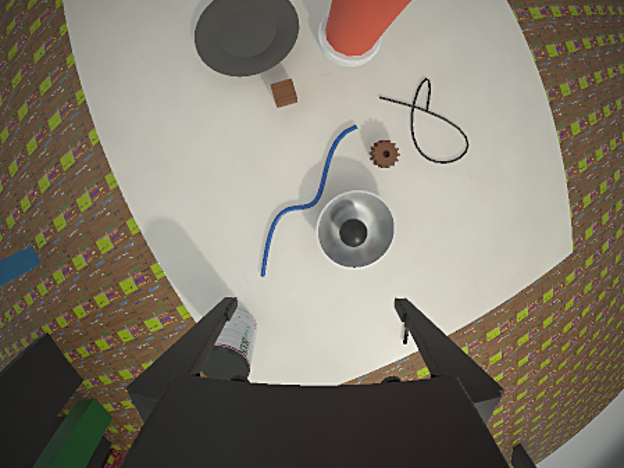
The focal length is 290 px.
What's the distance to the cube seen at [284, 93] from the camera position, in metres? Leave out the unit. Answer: 0.342
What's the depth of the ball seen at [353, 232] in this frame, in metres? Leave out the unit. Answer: 0.383
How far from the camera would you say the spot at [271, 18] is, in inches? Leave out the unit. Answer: 13.1
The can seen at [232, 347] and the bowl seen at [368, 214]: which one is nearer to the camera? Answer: can
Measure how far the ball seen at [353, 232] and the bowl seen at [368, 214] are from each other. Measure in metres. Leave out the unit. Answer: 0.052
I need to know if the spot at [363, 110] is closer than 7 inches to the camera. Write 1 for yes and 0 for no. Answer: 0
